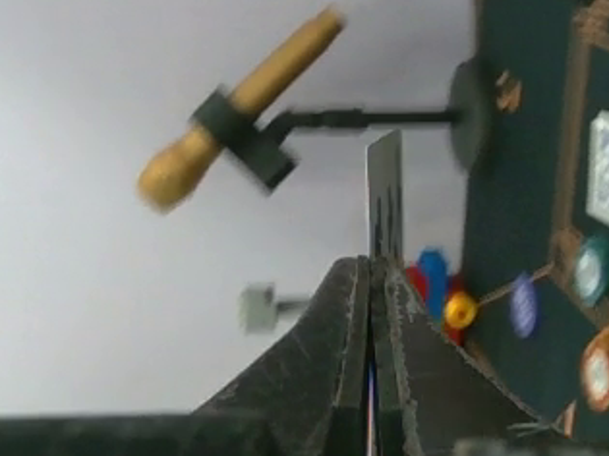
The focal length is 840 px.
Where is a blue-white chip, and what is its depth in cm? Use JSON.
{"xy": [524, 304], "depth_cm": 67.4}
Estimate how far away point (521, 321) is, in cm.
67.7
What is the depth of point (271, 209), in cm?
86.7
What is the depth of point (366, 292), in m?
0.122
